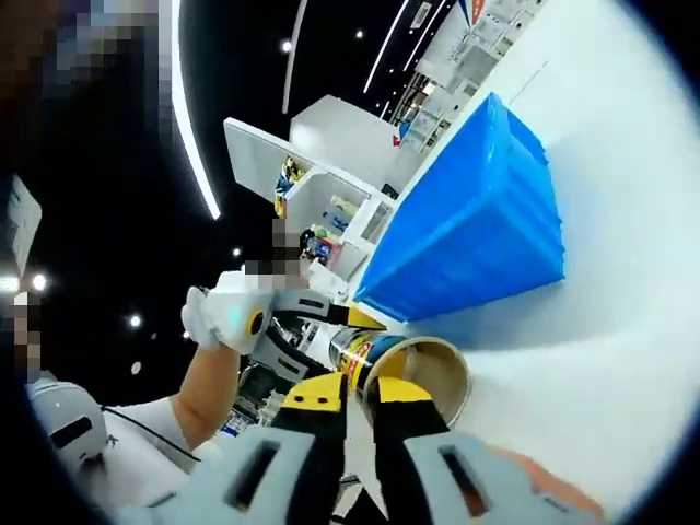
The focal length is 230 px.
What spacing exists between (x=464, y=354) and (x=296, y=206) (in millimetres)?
1291

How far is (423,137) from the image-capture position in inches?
91.63

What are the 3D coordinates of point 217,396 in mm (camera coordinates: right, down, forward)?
(-209, 191, 242)

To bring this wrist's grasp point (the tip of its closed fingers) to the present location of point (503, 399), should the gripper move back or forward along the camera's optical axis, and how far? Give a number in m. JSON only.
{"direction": "back", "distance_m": 0.037}

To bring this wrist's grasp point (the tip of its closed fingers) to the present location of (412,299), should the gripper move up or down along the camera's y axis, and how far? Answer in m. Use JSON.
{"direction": "up", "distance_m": 0.023}

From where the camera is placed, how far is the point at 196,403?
22.5 centimetres

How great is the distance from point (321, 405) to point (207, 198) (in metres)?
2.76

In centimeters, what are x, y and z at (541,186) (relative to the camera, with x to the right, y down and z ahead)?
(11.9, -5.1, 11.2)

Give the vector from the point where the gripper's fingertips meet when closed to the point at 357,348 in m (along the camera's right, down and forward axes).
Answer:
(-0.015, 0.004, 0.025)

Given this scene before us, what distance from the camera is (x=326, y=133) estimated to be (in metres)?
2.67

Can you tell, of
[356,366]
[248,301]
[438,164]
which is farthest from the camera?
[438,164]

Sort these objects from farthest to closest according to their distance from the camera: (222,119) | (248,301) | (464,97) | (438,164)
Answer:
(222,119) → (464,97) → (438,164) → (248,301)

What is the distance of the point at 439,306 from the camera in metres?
0.20

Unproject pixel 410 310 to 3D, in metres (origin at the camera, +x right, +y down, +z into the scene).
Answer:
(0.050, 0.048, 0.230)

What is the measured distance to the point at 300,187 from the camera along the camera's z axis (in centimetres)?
116.1

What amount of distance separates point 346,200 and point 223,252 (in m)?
3.28

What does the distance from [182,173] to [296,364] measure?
2.77 metres

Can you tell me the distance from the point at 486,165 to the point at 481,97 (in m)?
0.75

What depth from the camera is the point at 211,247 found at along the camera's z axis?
3189 millimetres

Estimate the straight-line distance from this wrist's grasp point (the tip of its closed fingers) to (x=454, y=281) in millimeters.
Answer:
69

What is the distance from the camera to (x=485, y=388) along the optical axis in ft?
0.36

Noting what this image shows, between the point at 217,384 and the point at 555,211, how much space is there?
41.2 cm

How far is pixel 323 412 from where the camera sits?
0.233 ft

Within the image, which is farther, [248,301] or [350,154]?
[350,154]

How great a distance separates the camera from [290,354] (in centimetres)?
23.1

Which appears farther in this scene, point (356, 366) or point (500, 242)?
point (356, 366)

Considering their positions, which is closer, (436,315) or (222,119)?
(436,315)
